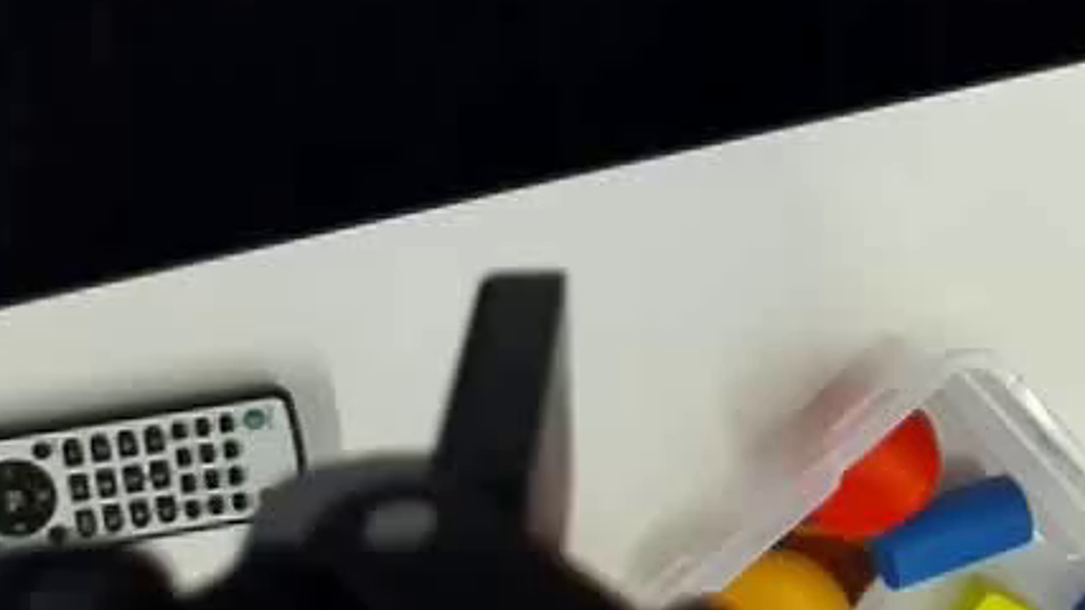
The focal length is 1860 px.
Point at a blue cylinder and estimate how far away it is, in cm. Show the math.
Location: (966, 527)
Opposite edges: (875, 560), (1027, 503)
Size in pixels = √((1027 - 875)² + (560 - 503)²) = 162 px
Real size ≈ 6.6 cm
Depth = focal length × real size / size in pixels = 1860 × 6.6 / 162 = 75.8 cm
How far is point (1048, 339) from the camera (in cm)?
77.6
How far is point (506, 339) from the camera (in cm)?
14.3
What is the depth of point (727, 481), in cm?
76.5
